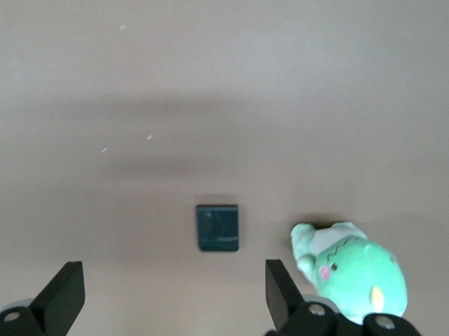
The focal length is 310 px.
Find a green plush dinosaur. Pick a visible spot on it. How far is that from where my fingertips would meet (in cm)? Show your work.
Where the fingertips would meet: pixel (174, 266), depth ≈ 16.4 cm
Green plush dinosaur: pixel (351, 271), depth ≈ 36.3 cm
Forward = object depth − fingertip depth = 36.3 − 16.4 = 19.9 cm
Right of the fingertips ≈ 19.6 cm
Down from the fingertips ≈ 8.0 cm
Distance = √(forward² + right² + down²) = √(19.9² + 19.6² + 8.0²) = 29.1 cm
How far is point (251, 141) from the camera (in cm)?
50.2
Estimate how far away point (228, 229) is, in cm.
52.9
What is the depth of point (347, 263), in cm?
36.8
